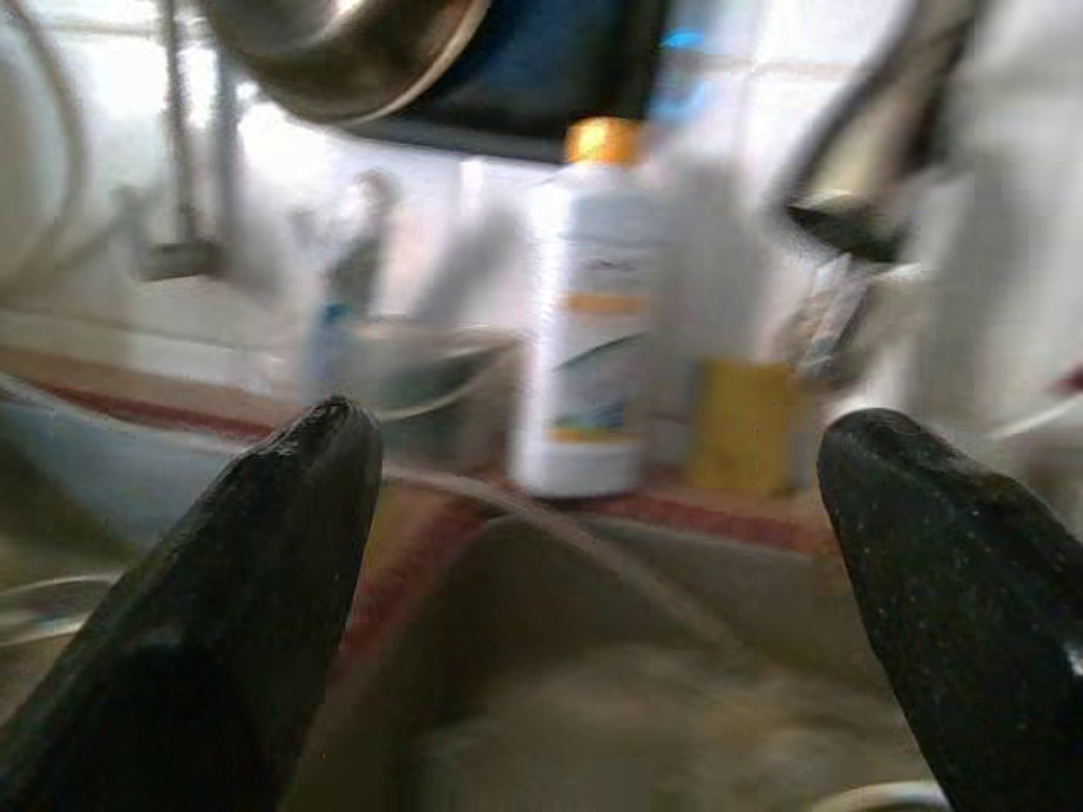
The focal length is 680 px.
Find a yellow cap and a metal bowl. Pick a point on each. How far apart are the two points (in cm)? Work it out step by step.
Yellow cap: at (596, 139), depth ≈ 38.7 cm
Metal bowl: at (335, 60), depth ≈ 41.2 cm
Difference across the image ≈ 16.7 cm
Depth difference = 41.2 - 38.7 = 2.5 cm
Total distance = sqrt(difference across the image^2 + depth difference^2) = sqrt(16.7^2 + 2.5^2) = 16.9 cm
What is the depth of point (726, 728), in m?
0.37
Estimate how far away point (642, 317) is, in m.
0.40
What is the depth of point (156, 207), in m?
0.55
